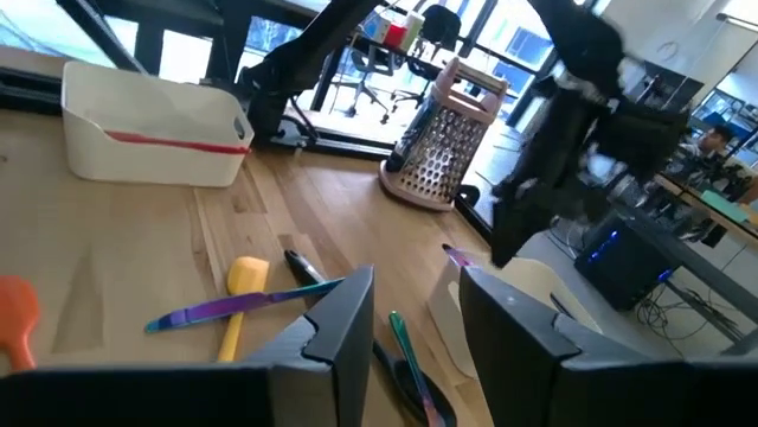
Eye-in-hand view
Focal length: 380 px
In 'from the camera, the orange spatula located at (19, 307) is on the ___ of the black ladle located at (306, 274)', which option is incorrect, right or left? right
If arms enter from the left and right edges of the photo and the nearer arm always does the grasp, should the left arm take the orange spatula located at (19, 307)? yes
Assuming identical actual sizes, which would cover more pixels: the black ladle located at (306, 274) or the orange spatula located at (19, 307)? the orange spatula
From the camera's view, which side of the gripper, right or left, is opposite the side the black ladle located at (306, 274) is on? right
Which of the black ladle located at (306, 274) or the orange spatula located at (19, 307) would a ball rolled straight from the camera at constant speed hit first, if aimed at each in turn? the orange spatula
